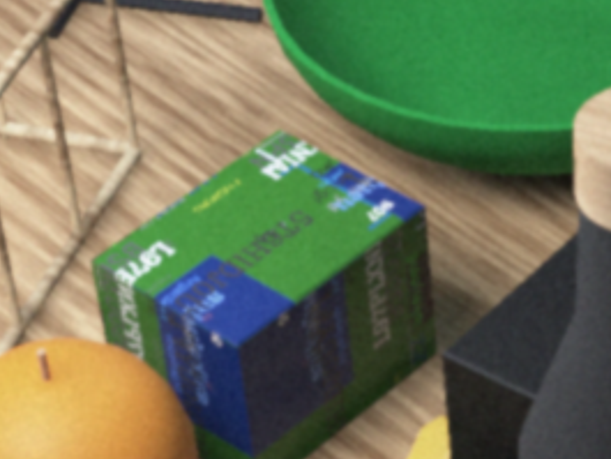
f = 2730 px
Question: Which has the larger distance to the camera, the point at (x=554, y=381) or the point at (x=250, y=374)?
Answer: point at (x=250, y=374)

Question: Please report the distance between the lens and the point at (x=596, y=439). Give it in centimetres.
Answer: 59.6

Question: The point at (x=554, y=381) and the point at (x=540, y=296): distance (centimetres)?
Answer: 15.1

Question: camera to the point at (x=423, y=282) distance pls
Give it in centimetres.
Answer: 83.4

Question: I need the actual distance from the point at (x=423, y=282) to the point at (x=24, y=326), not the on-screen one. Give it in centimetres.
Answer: 13.3

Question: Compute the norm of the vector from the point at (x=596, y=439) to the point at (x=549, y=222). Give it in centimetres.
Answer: 31.1

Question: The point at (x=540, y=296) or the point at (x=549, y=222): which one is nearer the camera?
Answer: point at (x=540, y=296)

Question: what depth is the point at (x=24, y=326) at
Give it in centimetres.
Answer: 87.9

